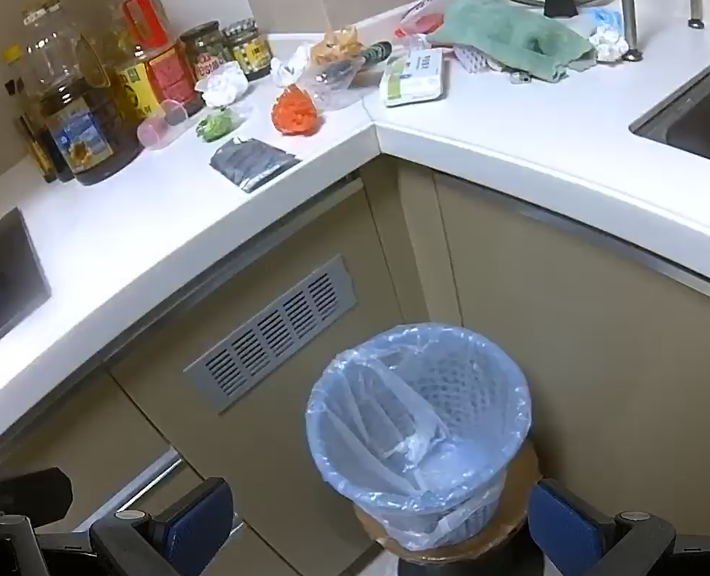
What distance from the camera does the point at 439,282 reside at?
0.712m

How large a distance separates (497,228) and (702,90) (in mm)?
323

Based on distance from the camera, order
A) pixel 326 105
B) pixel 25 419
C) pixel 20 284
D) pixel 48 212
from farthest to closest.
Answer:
pixel 48 212
pixel 326 105
pixel 20 284
pixel 25 419

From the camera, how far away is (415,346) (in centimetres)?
65.3

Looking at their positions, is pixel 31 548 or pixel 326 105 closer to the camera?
pixel 31 548

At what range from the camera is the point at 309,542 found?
83.4 centimetres

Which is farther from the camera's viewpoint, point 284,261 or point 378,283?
point 378,283

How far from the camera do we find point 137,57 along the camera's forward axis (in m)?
0.723

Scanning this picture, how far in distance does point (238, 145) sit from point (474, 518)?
484 mm

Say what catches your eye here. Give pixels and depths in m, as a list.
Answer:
- green wrapper (215,126): 0.670 m
- orange wrapper (295,113): 0.586 m
- blue basket bin (419,428): 0.717 m
- dark grey packet (253,160): 0.559 m

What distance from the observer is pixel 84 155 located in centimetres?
68.5

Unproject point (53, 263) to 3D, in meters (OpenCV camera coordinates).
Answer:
(-0.352, -0.038, 0.566)

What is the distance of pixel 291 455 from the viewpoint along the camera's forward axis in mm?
721

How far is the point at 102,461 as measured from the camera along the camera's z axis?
526mm

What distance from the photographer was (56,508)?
0.153 meters

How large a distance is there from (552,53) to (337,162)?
0.963 ft

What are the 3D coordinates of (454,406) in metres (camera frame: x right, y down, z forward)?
(0.130, 0.155, 0.691)

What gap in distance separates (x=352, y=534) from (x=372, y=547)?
0.161 metres
